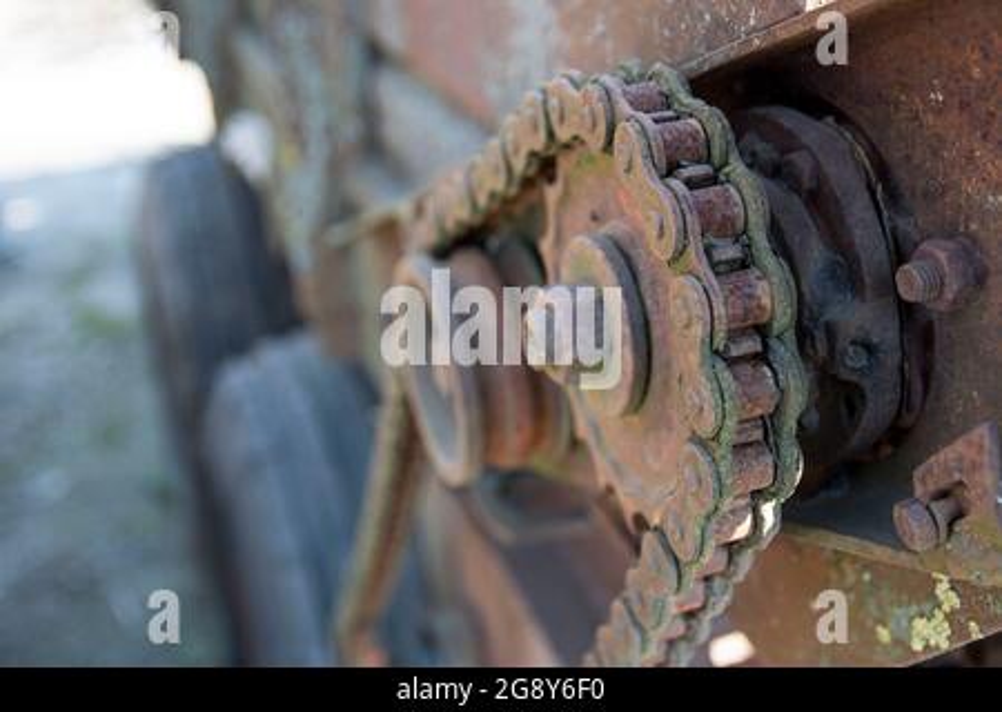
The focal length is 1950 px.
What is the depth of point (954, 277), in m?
1.179
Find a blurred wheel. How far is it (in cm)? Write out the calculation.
Position in the image: (203, 279)
Edges: (197, 468), (205, 147)
Apparent size = √((205 - 197)² + (468 - 147)²) = 321 px
Real size ≈ 50.0 cm
Depth = focal length × real size / apparent size = 1950 × 50.0 / 321 = 303.7 cm
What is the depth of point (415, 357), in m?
1.686
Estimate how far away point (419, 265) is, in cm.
161.9
